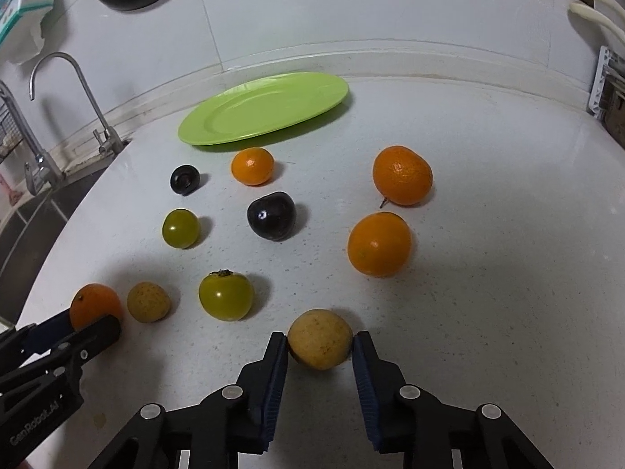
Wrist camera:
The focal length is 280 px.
compared to the tan fruit at x=319, y=338, is the green plate at x=269, y=104 closer to or farther from the camera?
[1] farther [2] closer
Answer: 1
Does the tan fruit at x=319, y=338 have a width above 0.01 metres?
[1] Yes [2] No
Answer: 1
Going by the picture alone, is the green plate at x=269, y=104 up or down from the tan fruit at x=319, y=338? Pick one.
[1] down [2] up
Answer: 2
